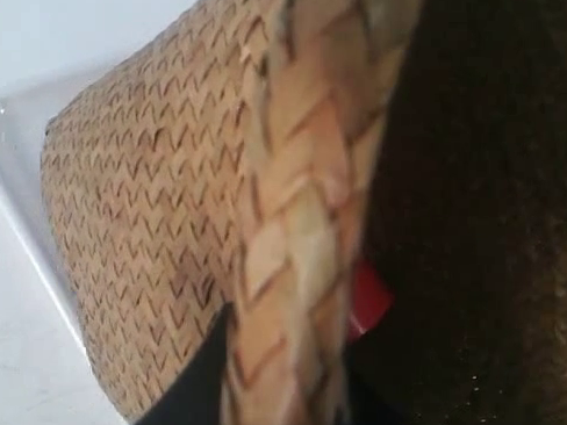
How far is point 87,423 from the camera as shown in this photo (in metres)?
0.297

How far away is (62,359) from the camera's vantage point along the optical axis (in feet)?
0.982

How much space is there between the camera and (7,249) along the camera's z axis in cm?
29.9

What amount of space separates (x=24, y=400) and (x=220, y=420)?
0.253m

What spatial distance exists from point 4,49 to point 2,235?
0.110 metres

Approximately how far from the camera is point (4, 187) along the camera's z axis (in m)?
0.301

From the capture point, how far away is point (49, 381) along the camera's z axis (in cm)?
29.5

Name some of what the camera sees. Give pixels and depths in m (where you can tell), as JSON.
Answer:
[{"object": "red block", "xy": [368, 299]}, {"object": "tray", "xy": [1, 158], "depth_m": 0.304}]

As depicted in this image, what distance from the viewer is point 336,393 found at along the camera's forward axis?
73mm

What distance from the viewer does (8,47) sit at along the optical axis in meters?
0.326

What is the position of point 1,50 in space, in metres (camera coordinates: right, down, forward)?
(-0.162, -0.093, 0.323)

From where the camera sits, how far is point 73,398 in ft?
0.975

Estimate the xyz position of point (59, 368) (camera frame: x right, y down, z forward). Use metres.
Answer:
(-0.116, 0.081, 0.298)
